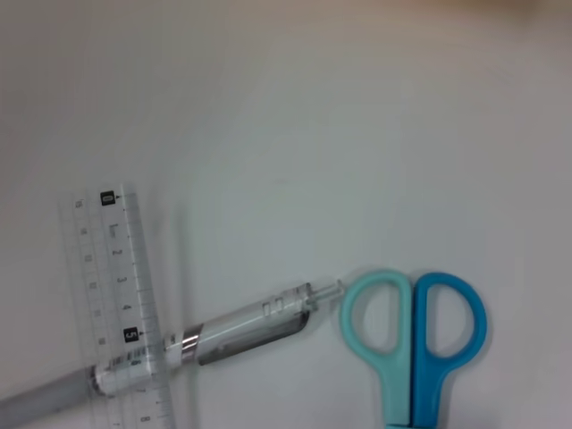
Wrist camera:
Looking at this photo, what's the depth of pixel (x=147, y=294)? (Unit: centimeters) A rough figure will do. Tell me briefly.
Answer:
Somewhere near 20 cm.
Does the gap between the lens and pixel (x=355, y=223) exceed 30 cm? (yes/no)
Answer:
No
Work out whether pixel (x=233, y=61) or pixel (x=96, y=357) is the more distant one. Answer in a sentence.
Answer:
Pixel (x=233, y=61) is deeper.
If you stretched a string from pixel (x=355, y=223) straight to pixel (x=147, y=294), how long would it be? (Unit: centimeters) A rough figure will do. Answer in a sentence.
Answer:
That's roughly 8 cm.
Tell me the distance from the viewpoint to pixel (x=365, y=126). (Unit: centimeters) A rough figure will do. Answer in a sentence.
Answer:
I'd estimate 22 cm.
